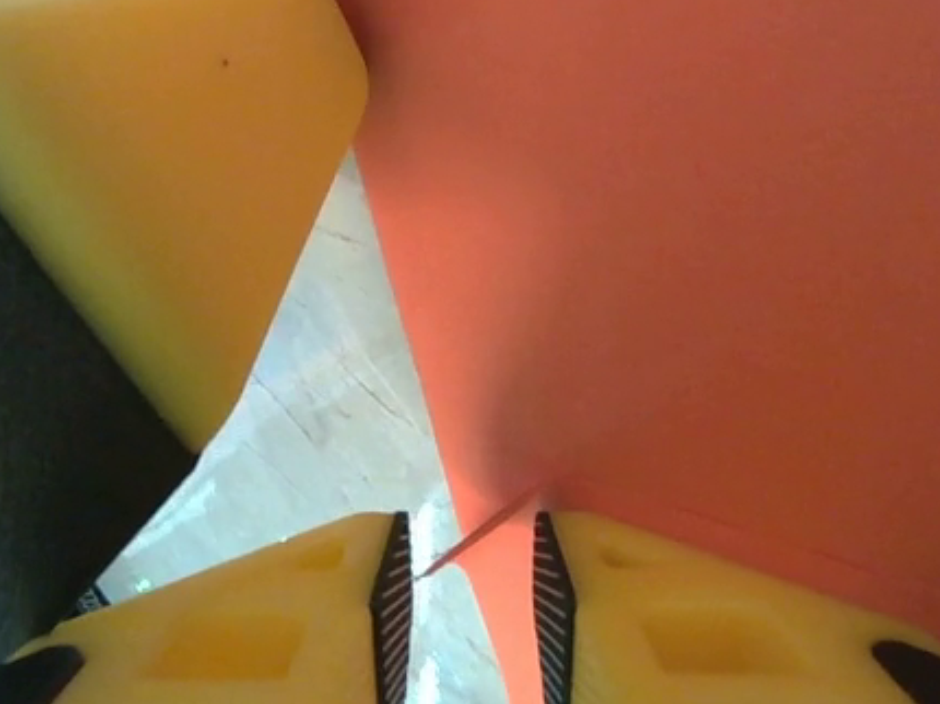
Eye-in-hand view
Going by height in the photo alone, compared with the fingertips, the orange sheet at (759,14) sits higher.
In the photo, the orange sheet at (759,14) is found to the right of the gripper.
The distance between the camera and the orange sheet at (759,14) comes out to 5.6 cm.
